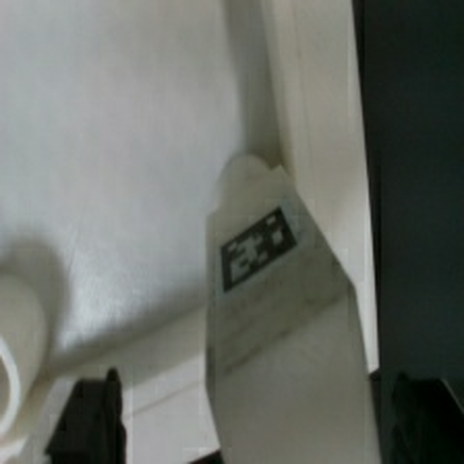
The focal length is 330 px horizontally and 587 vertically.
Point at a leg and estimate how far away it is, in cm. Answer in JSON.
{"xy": [280, 311], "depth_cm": 6.9}
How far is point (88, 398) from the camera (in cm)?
7.5
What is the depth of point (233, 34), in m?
0.137
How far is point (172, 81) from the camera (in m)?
0.138
